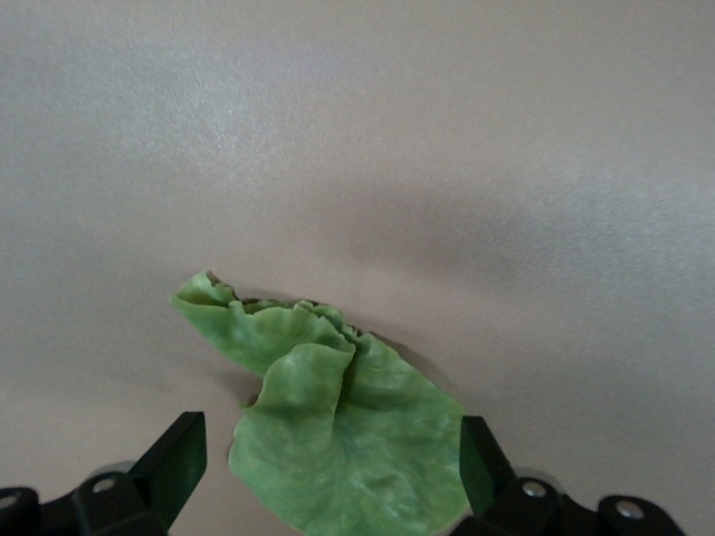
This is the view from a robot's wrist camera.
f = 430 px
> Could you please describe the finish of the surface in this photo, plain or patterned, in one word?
Plain
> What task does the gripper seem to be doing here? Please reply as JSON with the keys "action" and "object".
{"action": "picking up or placing", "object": "green lettuce leaf"}
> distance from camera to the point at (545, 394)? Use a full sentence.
The point at (545, 394) sits 18.3 centimeters from the camera.
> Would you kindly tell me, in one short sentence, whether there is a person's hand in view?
No, there is no person's hand in view.
